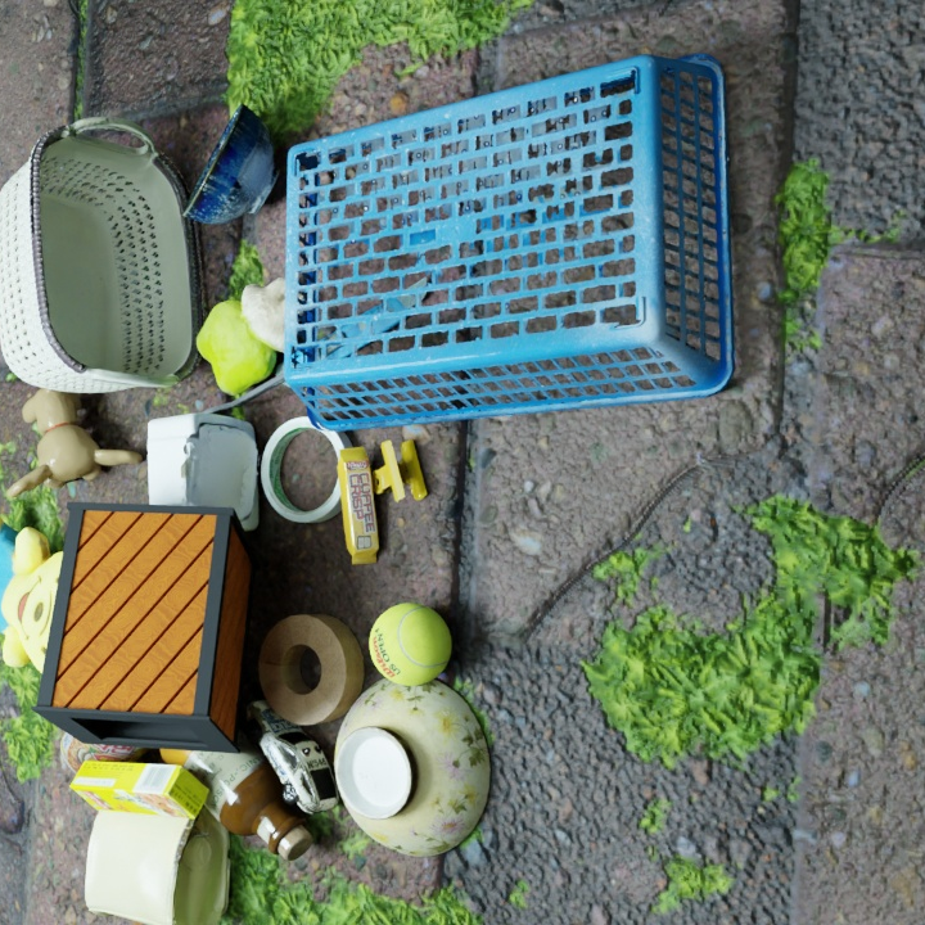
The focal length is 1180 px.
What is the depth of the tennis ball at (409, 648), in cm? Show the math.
Edge pixels: (368, 644), (452, 643)
True size ≈ 6.7 cm
Size in the image = √((452 − 368)² + (644 − 643)²) = 84 px
Distance from the camera = focal length × true size ÷ size in the image = 1180 × 6.7 ÷ 84 = 94.1 cm
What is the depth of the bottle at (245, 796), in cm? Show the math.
Edge pixels: (187, 750), (290, 860)
True size ≈ 13.2 cm
Size in the image = √((290 − 187)² + (860 − 750)²) = 151 px
Distance from the camera = focal length × true size ÷ size in the image = 1180 × 13.2 ÷ 151 = 103.2 cm
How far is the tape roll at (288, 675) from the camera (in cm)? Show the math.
Edge pixels: (310, 614), (310, 726)
True size ≈ 9.7 cm
Size in the image = 726 − 614 = 112 px
Distance from the camera = focal length × true size ÷ size in the image = 1180 × 9.7 ÷ 112 = 102.2 cm
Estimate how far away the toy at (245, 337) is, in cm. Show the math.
Edge pixels: (247, 284), (247, 392)
True size ≈ 9.8 cm
Size in the image = 392 − 284 = 108 px
Distance from the camera = focal length × true size ÷ size in the image = 1180 × 9.8 ÷ 108 = 107.1 cm
